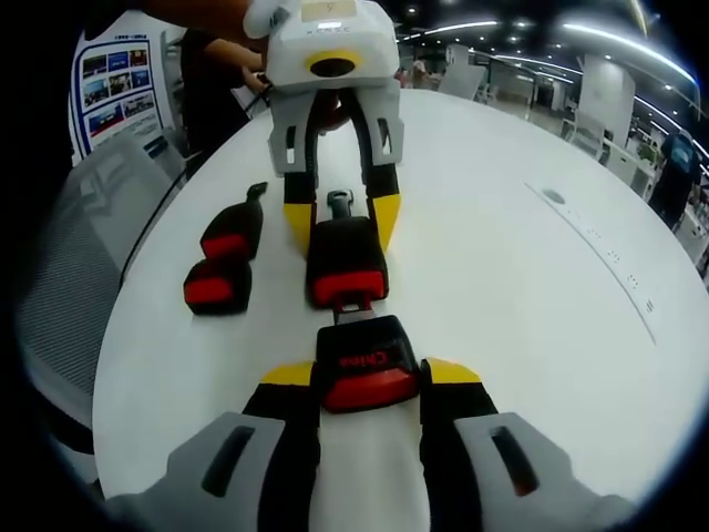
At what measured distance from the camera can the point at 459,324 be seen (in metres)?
0.144

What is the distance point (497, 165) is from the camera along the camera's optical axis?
0.328 meters

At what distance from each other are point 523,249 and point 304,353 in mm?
215

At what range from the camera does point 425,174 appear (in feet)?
0.992

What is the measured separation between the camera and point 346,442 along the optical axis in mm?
97

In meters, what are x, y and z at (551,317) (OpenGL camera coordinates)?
(0.150, -0.044, -0.137)

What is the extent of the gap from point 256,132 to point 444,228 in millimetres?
682

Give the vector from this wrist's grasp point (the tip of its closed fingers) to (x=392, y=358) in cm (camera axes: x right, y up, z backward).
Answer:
(1.1, 1.5, 1.8)

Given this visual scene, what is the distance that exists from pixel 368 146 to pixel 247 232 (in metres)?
0.119

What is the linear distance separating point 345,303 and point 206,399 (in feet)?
0.382

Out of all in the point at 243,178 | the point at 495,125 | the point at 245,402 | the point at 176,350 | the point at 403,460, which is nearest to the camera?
the point at 403,460

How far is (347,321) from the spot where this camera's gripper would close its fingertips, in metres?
0.031

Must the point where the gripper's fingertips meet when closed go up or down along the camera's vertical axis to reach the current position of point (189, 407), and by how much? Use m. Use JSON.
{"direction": "down", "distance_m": 0.035}

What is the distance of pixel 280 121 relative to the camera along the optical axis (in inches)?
5.13

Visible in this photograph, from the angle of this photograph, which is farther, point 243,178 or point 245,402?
point 243,178

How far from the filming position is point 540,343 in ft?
0.408

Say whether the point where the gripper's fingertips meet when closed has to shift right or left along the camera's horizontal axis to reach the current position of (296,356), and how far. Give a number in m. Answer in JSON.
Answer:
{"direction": "left", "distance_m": 0.044}

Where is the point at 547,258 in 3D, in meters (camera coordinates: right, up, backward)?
(0.187, 0.004, -0.181)

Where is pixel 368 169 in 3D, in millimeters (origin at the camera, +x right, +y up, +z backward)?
(5, 64, -153)

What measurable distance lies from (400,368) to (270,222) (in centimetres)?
20.0

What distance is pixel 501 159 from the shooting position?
0.349m

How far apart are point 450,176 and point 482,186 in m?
0.048

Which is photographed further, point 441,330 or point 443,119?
point 443,119

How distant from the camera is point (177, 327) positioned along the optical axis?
0.146 metres

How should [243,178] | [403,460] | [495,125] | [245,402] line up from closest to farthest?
[403,460] → [245,402] → [243,178] → [495,125]

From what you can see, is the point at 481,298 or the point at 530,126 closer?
the point at 481,298

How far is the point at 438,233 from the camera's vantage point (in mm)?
211
